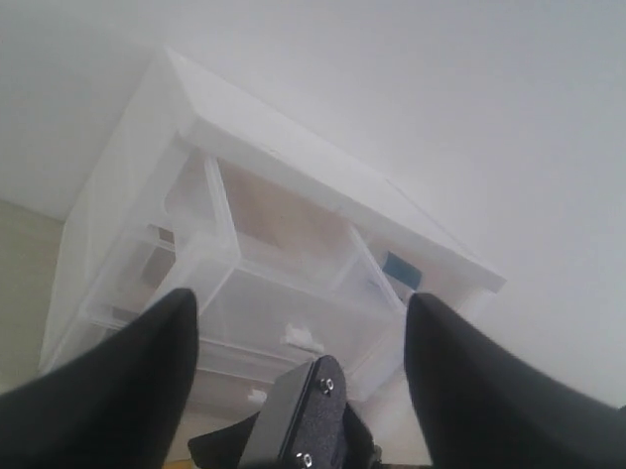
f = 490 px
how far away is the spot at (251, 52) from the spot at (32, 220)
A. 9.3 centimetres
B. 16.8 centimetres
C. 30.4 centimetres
C

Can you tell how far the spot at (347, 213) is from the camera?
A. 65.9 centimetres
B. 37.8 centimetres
B

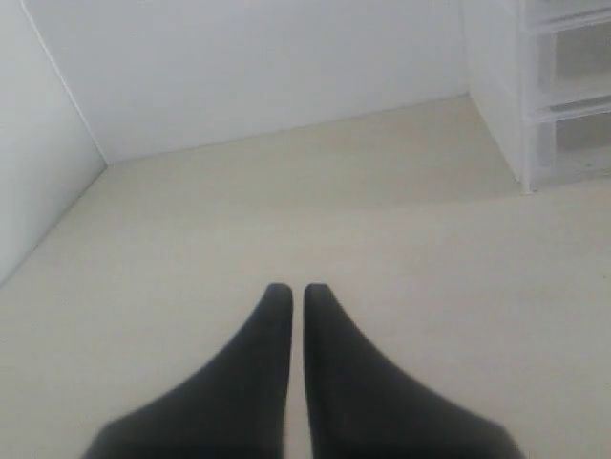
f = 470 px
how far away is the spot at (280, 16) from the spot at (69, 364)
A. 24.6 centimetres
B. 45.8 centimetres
B

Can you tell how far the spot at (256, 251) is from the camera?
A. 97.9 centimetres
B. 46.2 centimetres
B

